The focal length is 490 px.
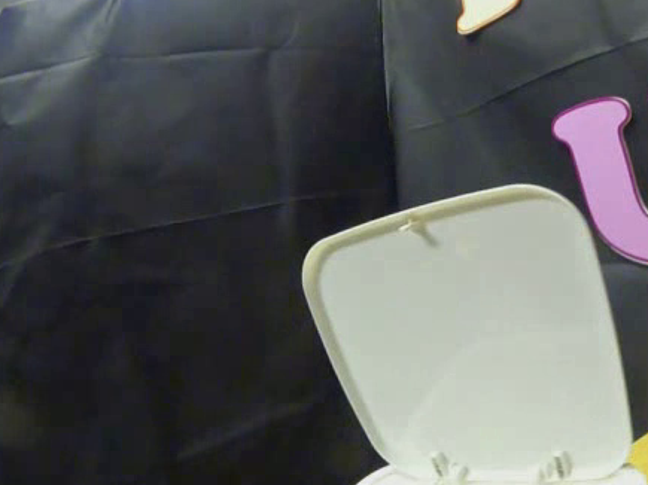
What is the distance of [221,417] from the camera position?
1264 mm

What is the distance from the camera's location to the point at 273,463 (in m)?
1.275

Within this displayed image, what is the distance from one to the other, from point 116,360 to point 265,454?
0.525 m

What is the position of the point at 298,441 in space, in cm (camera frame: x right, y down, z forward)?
(-9.8, 62.3, 131.6)

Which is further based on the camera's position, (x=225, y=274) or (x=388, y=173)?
(x=225, y=274)

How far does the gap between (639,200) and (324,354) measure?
0.906 m

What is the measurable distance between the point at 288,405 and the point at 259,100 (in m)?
1.022

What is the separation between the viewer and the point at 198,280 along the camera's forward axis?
4.517 feet

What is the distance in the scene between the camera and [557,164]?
30.29 inches

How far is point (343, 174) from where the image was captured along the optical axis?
120.9 cm

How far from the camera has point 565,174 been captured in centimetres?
75.6

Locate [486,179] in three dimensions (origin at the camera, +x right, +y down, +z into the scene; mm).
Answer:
(300, -147, 919)

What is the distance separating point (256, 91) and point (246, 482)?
1262mm

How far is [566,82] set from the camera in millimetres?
737

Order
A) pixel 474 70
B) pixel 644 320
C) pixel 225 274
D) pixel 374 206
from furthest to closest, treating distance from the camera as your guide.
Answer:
pixel 225 274, pixel 374 206, pixel 474 70, pixel 644 320

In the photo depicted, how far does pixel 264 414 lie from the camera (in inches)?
52.65

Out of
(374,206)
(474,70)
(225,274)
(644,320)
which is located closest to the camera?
(644,320)

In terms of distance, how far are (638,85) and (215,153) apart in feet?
4.041

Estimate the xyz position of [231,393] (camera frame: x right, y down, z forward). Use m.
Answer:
(-0.275, 0.444, 1.309)

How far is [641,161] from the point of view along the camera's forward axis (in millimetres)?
614

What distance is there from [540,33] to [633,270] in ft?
1.715

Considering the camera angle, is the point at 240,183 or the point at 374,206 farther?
the point at 240,183

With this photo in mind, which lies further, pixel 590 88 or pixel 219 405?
pixel 219 405
